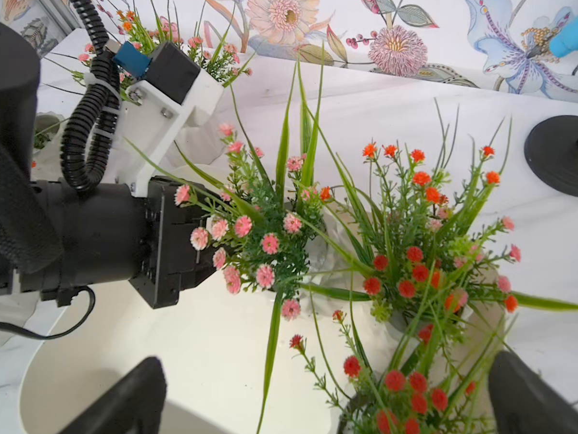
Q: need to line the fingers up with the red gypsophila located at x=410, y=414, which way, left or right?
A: right
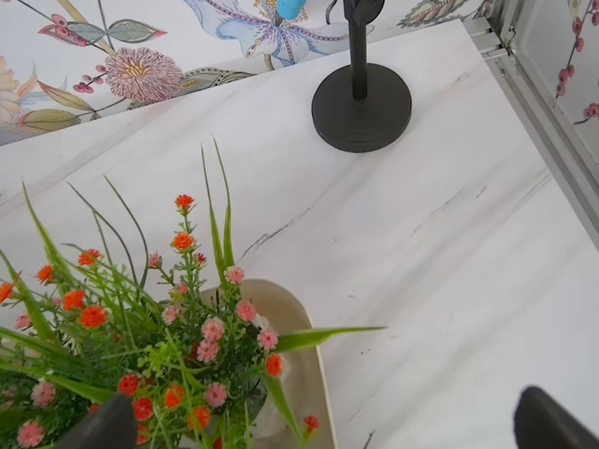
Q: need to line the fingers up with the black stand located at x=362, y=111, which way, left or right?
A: right
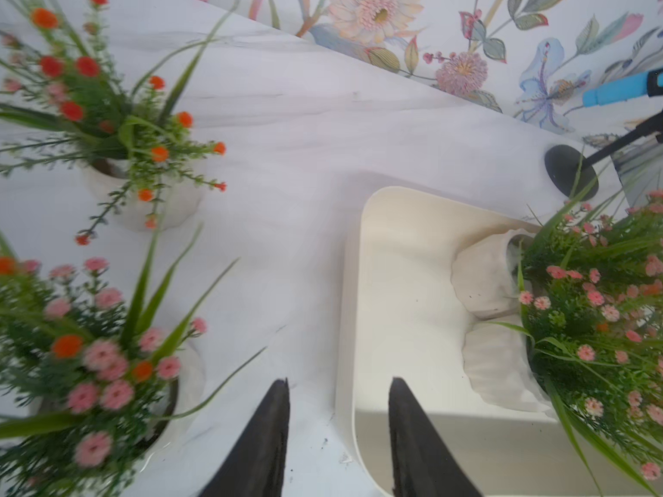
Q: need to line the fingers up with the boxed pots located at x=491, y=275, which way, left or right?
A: right
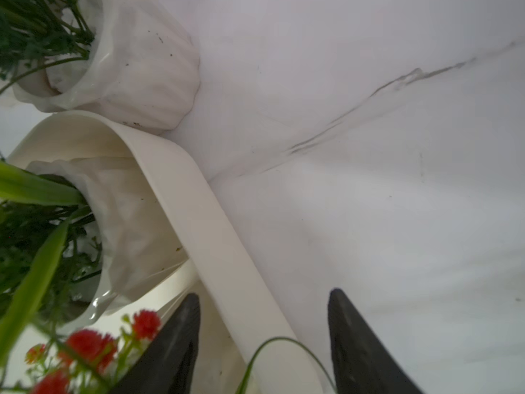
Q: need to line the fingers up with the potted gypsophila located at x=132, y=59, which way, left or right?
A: left
